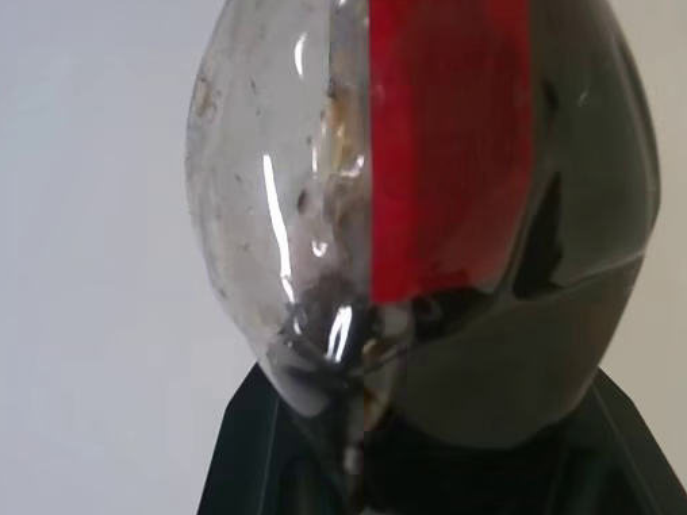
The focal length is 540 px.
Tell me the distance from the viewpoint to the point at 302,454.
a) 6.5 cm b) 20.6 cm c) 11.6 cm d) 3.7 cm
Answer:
a
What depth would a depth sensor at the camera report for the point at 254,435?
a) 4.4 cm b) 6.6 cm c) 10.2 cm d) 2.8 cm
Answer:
b
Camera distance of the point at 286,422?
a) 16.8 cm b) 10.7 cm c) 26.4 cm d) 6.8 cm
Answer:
d
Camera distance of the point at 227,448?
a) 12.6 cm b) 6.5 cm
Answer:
b
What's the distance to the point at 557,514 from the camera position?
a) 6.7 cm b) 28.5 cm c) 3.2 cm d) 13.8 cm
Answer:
a
